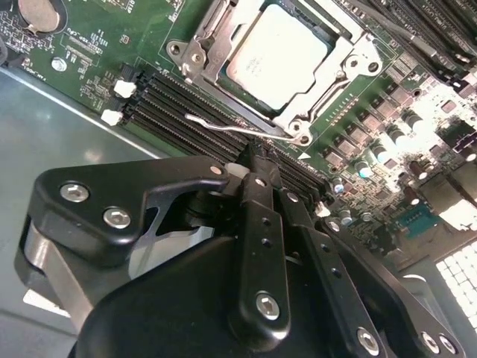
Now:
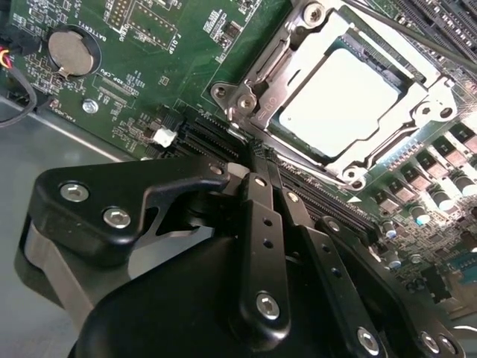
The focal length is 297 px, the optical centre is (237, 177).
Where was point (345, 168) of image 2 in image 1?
[290, 122]
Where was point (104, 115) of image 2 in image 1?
[72, 73]
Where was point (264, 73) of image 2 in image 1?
[210, 28]
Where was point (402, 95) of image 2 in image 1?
[331, 49]
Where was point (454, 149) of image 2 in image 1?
[383, 101]
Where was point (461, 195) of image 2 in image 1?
[398, 149]
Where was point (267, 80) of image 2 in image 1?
[213, 35]
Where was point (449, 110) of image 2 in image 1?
[376, 65]
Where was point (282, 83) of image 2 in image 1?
[226, 37]
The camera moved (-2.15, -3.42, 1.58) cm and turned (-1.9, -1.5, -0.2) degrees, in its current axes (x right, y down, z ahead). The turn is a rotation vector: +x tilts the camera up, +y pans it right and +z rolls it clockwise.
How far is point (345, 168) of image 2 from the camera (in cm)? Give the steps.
Match in image 1: (290, 122)
Lens distortion: small
Corrected for the turn = (290, 122) rotated by (1.9, 1.5, 0.2) degrees = (299, 112)
Disparity in y = 112 - 168 = -56 px
Pixels from centre = 112 - 177 = -65 px
Depth = (focal length * move down - pixels from centre * move ahead) / disparity = (297 * (-3.42) - (-65) * 1.58) / (-56) = (-1015.74 - (-102.7)) / (-56) = -913.04 / (-56) = 16.3 cm
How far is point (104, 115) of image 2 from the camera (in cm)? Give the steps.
Match in image 1: (72, 73)
Lens distortion: small
Corrected for the turn = (72, 73) rotated by (1.9, 1.5, 0.2) degrees = (80, 63)
Disparity in y = 63 - 115 = -52 px
Pixels from centre = 63 - 177 = -114 px
Depth = (focal length * move down - pixels from centre * move ahead) / disparity = (297 * (-3.42) - (-114) * 1.58) / (-52) = (-1015.74 - (-180.12)) / (-52) = -835.62 / (-52) = 16.1 cm
